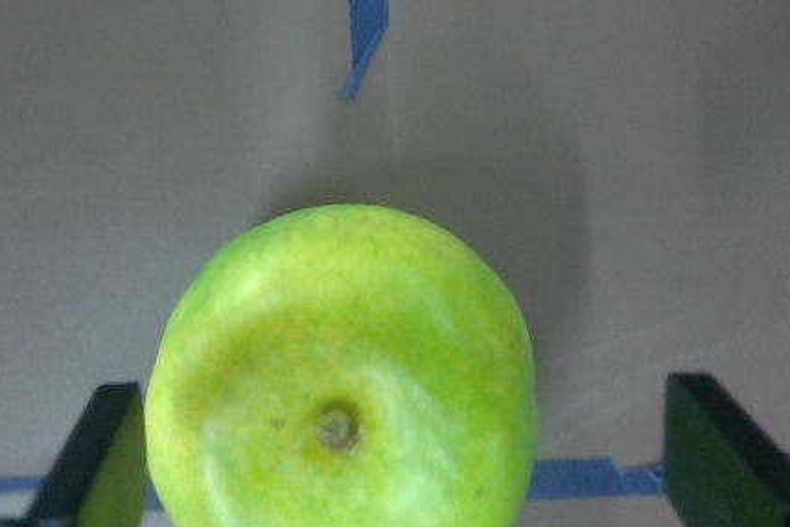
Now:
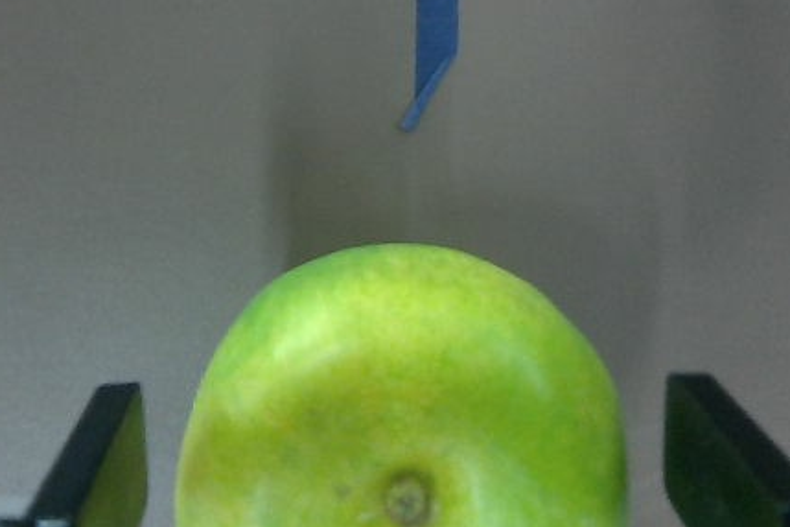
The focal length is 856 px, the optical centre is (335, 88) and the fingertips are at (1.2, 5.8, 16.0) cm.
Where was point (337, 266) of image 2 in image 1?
[273, 230]
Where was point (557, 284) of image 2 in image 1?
[496, 230]
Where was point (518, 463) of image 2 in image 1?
[423, 389]
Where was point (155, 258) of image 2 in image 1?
[132, 231]
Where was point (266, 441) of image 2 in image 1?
[208, 384]
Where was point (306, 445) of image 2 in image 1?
[243, 385]
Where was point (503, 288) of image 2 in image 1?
[413, 239]
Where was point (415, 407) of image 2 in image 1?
[333, 347]
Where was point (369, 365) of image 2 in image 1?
[290, 315]
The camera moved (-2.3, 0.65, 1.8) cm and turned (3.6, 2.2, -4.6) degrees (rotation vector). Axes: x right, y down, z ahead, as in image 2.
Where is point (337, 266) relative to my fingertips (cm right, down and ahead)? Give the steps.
In image 1: (273, 230)
Lens distortion: small
With the camera's turn undone = (273, 230) rotated by (-3.6, -2.2, 4.6) degrees = (225, 280)
Shift in x = 225 - 337 = -112 px
Pixels from centre = 225 - 335 = -110 px
Depth = (focal length * move right - pixels from centre * move ahead) / shift = (856 * (-2.3) - (-110) * 1.8) / (-112) = (-1968.8 - (-198)) / (-112) = -1770.8 / (-112) = 15.8 cm
Right of the camera = (x - centre x) * depth / focal length = (337 - 335) * 15.8 / 856 = 0.0 cm
Down from the camera = (y - centre y) * depth / focal length = (266 - 88) * 15.8 / 856 = 3.3 cm
From the fingertips = (right, down, depth) - fingertips = (0.0, 3.3, 15.8) - (1.2, 5.8, 16.0) = (-1.2, -2.5, -0.2) cm
Would the fingertips close on that exact spot? no
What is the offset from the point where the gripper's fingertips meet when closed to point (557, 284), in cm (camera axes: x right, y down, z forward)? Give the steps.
In image 1: (496, 230)
Lens distortion: small
With the camera's turn undone = (496, 230) rotated by (-3.6, -2.2, 4.6) degrees = (450, 296)
Shift in x = 450 - 557 = -107 px
Pixels from centre = 450 - 335 = 115 px
Depth = (focal length * move right - pixels from centre * move ahead) / shift = (856 * (-2.3) - 115 * 1.8) / (-107) = (-1968.8 - 207) / (-107) = -2175.8 / (-107) = 20.3 cm
Right of the camera = (x - centre x) * depth / focal length = (557 - 335) * 20.3 / 856 = 5.3 cm
Down from the camera = (y - centre y) * depth / focal length = (284 - 88) * 20.3 / 856 = 4.6 cm
From the fingertips = (right, down, depth) - fingertips = (5.3, 4.6, 20.3) - (1.2, 5.8, 16.0) = (4.1, -1.2, 4.3) cm
Would the fingertips close on that exact spot? no
